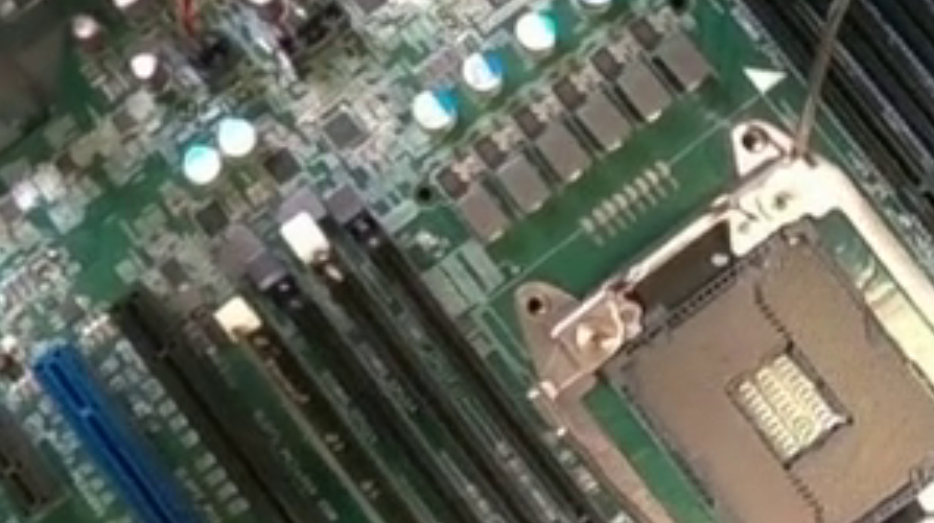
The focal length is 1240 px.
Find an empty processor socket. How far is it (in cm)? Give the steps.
Pixel: (797, 408)
Opposite edges: (702, 292), (878, 520)
Size in the image = sqrt((878 - 702)^2 + (520 - 292)^2) = 288 px
Actual size: about 5.8 cm
Depth = focal length * actual size / size in the image = 1240 * 5.8 / 288 = 25.0 cm
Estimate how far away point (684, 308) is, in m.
0.253
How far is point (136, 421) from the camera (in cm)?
26.5
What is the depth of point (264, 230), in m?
0.264
